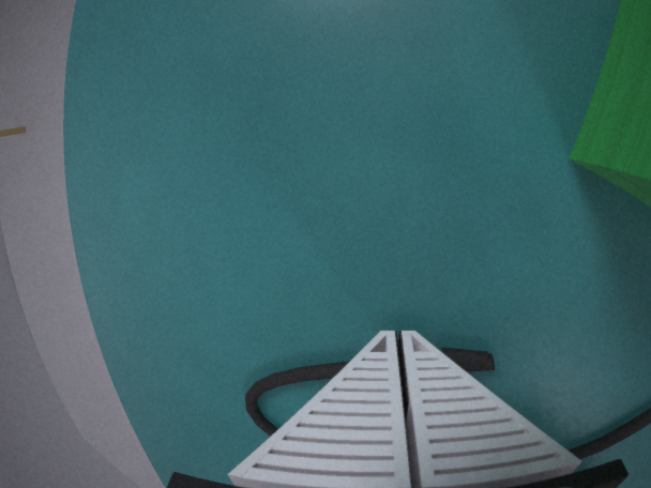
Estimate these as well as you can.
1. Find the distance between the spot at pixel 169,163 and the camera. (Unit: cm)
Roughly 13.0 centimeters from the viewpoint.
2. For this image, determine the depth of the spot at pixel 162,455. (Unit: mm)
The spot at pixel 162,455 sits about 246 millimeters away.
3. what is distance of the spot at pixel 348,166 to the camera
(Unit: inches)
It's 4.0 inches away.
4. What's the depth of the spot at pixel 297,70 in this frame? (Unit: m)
About 0.098 meters.
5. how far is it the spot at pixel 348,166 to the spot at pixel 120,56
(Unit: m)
approx 0.129 meters
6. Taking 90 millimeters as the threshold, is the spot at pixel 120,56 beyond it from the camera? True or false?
true
